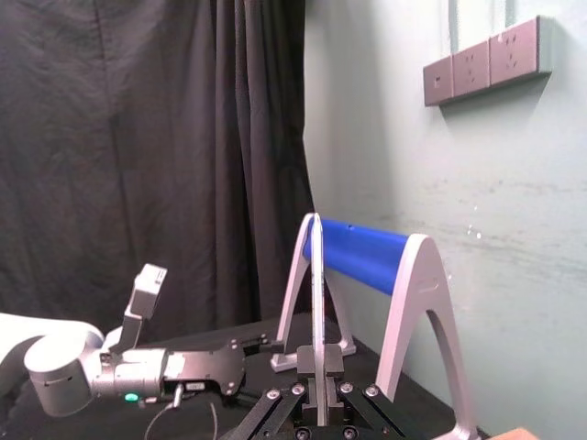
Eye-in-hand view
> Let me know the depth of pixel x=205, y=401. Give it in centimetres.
56.6
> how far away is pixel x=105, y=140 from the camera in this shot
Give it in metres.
1.238
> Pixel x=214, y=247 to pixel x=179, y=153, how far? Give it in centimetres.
35.2
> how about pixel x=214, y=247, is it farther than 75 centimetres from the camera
Yes.
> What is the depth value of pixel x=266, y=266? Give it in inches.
40.6
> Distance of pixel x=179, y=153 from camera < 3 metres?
Yes.
